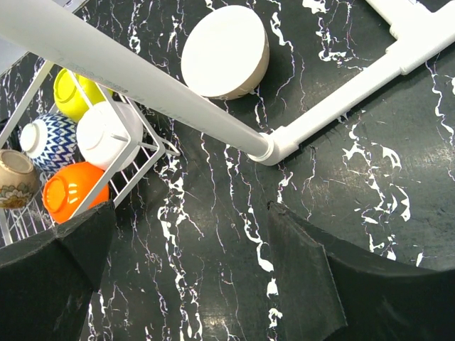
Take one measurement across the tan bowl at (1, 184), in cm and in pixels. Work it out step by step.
Real size ≈ 9.6 cm
Edge pixels: (2, 150), (2, 207)
Apparent size = 207 − 150 = 57 px
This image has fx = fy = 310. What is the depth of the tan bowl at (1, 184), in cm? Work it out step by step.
Depth = focal length × real size ÷ apparent size = 310 × 9.6 ÷ 57 = 52.2 cm
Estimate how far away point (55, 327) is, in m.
0.091
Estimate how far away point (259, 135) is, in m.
0.328
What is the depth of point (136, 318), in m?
0.476
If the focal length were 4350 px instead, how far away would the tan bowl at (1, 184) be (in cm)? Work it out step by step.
Depth = focal length × real size ÷ apparent size = 4350 × 9.6 ÷ 57 = 732.6 cm
